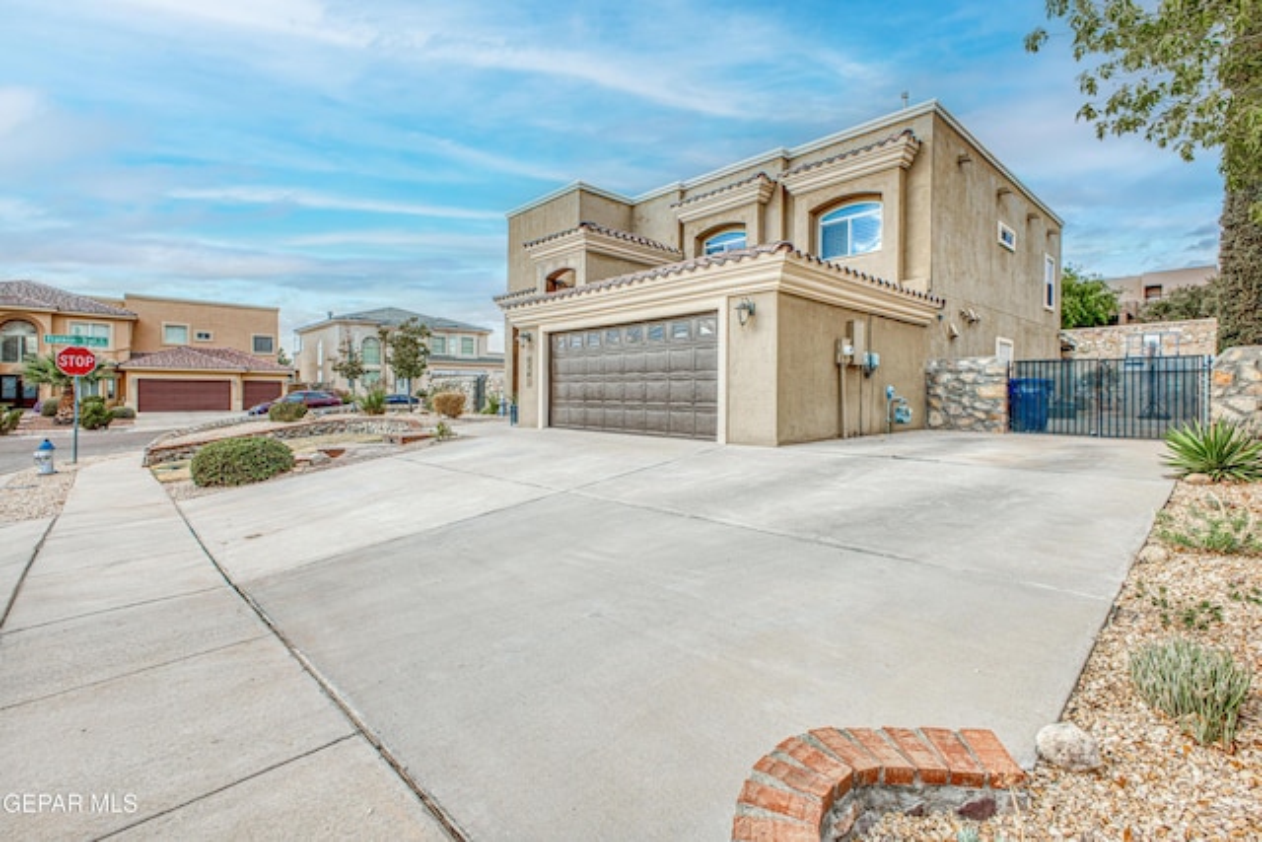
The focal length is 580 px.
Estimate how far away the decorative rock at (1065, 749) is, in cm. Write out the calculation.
Endpoints: (1035, 751), (1100, 751)
True size ≈ 24.1 cm
Apparent size = 1100 - 1035 = 65 px
Depth = focal length * true size / apparent size = 580 * 24.1 / 65 = 215.0 cm
